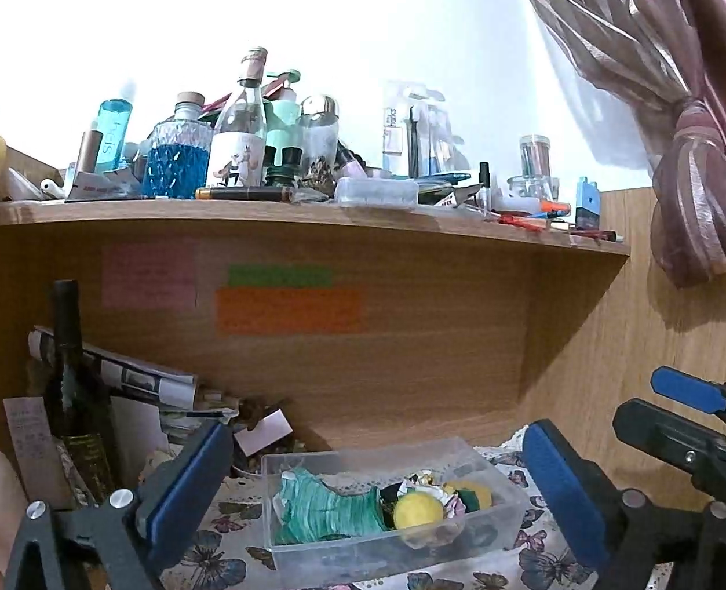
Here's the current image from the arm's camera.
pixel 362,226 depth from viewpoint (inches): 11.6
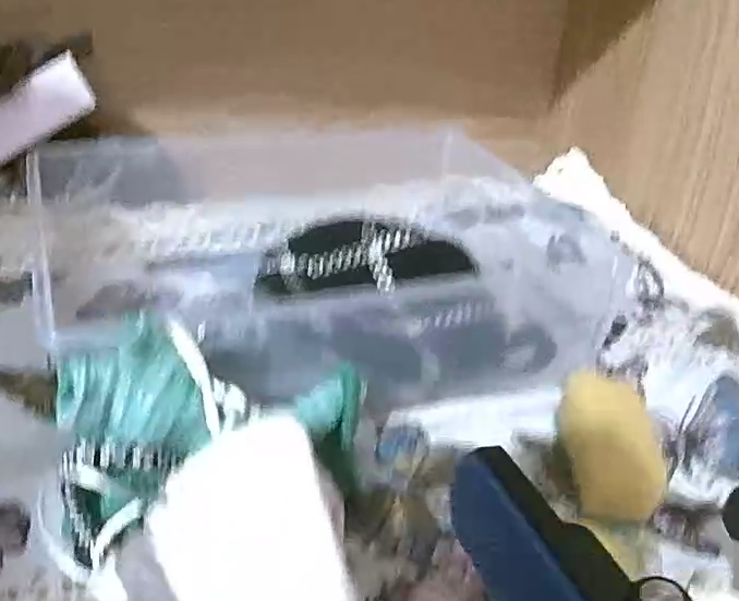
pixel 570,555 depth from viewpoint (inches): 3.4
